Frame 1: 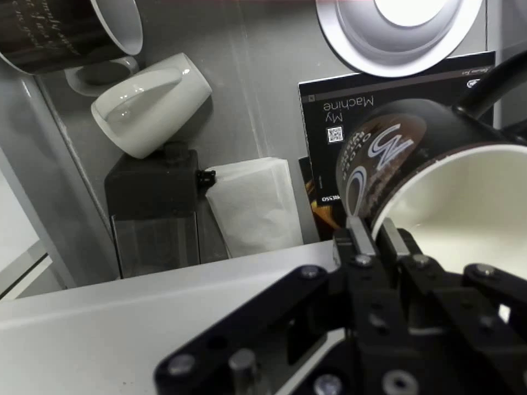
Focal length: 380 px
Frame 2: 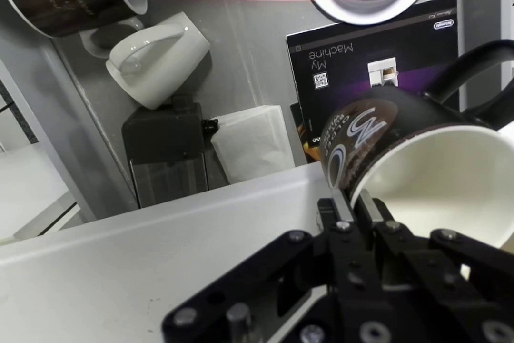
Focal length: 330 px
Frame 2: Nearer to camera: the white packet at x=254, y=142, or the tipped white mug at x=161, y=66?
The tipped white mug.
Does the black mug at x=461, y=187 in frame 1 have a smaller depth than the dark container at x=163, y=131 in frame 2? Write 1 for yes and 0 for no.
1
